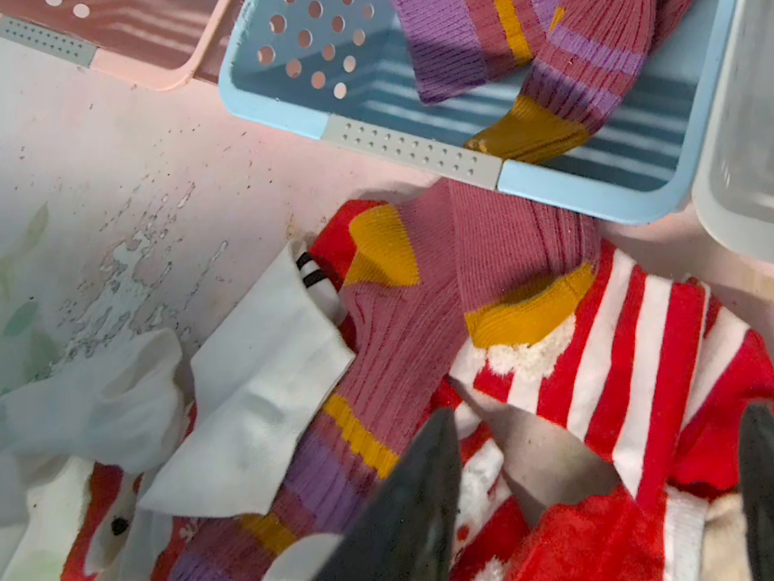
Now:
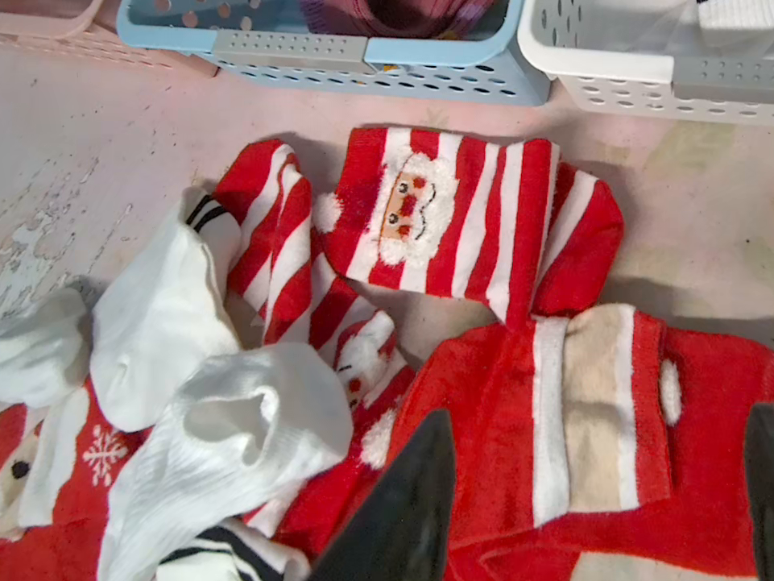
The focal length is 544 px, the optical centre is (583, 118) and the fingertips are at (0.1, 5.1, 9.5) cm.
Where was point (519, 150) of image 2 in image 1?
[665, 291]
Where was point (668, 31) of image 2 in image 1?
out of view
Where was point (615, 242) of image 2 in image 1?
[770, 417]
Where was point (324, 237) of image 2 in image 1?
[428, 326]
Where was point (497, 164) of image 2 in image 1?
[630, 288]
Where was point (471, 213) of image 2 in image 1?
[594, 335]
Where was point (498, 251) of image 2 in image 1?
[630, 404]
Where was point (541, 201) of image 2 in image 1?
[688, 361]
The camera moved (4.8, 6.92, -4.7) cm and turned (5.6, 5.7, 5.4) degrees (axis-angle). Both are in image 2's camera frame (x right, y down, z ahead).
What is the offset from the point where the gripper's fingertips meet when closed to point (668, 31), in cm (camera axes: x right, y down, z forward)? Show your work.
In image 1: out of view, so can't triangulate
Depth ≈ 29.0 cm
Right of the camera ≈ 4.5 cm
Down from the camera ≈ -4.3 cm
Offset = (right, down, depth) − fingertips = (4.5, -4.3, 29.0) − (0.1, 5.1, 9.5) = (4.4, -9.4, 19.5) cm
Between the fingers? no
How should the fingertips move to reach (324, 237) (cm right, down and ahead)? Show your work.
In image 1: (428, 326)
Lens distortion: small
Without the rotation = (428, 326) rotated by (-5.6, -5.7, -5.4) degrees = (384, 416)
Disparity in y = 416 − 237 = 179 px
Pixels from centre = 416 − 118 = 298 px
Depth = (focal length × move down − pixels from centre × move ahead) ÷ disparity = (544 × 6.92 − 298 × (-4.7)) ÷ 179 = (3764.48 − (-1400.6)) ÷ 179 = 5165.08 ÷ 179 = 28.9 cm
Right of the camera ≈ -13.7 cm
Down from the camera ≈ 5.9 cm
Offset = (right, down, depth) − fingertips = (-13.7, 5.9, 28.9) − (0.1, 5.1, 9.5) = (-13.8, 0.8, 19.4) cm
Between the fingers? no
